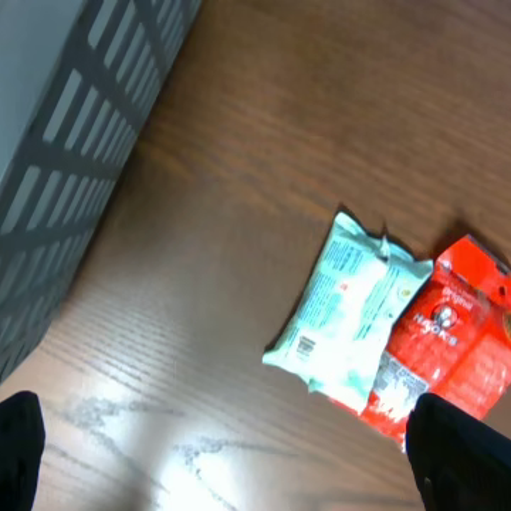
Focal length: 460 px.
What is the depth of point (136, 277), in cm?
37.8
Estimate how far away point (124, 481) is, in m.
0.39
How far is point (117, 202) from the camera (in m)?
0.37
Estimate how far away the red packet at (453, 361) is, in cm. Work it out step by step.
Physical size ≈ 9.2 cm
Edge pixels: (403, 315), (495, 399)
Apparent size = √((495 - 403)² + (399 - 315)²) = 125 px
Distance = focal length × physical size / apparent size = 460 × 9.2 / 125 = 33.9 cm
